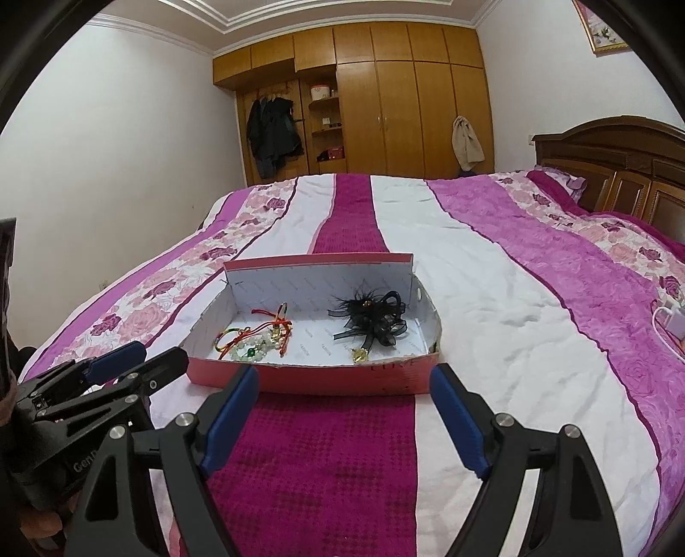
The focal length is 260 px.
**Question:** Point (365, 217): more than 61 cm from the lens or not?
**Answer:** Yes.

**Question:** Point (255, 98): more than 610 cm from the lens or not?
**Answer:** No.

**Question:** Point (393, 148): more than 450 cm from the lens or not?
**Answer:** No.

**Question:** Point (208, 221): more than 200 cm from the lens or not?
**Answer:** No.

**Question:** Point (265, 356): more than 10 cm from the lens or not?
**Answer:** Yes.

